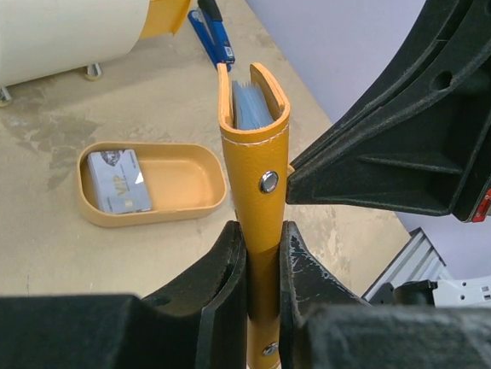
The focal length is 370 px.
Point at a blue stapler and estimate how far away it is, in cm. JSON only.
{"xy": [205, 16], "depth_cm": 70.0}
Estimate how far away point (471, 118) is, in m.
0.15
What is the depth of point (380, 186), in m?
0.17
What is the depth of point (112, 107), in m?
0.53
